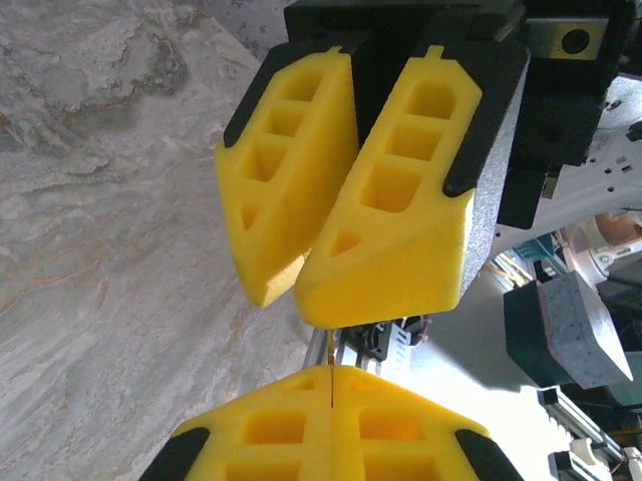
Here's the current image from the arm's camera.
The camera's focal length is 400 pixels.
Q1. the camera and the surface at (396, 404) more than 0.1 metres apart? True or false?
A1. false

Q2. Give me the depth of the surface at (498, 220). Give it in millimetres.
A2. 134 millimetres or so.

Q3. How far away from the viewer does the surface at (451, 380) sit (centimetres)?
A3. Its depth is about 57.7 centimetres.

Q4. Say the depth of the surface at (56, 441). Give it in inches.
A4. 9.9 inches, roughly.

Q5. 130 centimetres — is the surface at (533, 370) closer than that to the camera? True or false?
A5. true

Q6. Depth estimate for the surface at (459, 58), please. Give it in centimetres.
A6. Roughly 8.7 centimetres from the viewpoint.

